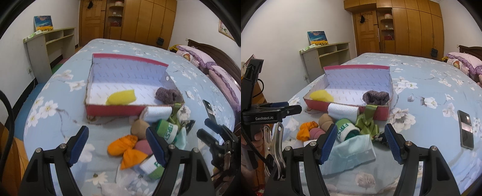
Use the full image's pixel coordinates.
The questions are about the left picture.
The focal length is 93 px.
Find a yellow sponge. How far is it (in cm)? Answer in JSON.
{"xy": [122, 97], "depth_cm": 18.2}
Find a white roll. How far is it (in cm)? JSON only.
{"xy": [158, 113], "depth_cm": 19.2}
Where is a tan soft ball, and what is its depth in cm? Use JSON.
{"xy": [139, 128], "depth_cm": 18.1}
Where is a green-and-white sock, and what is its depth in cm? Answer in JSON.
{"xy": [168, 132], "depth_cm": 17.6}
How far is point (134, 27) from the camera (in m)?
1.966
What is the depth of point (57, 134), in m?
0.170
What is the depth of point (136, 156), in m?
0.138
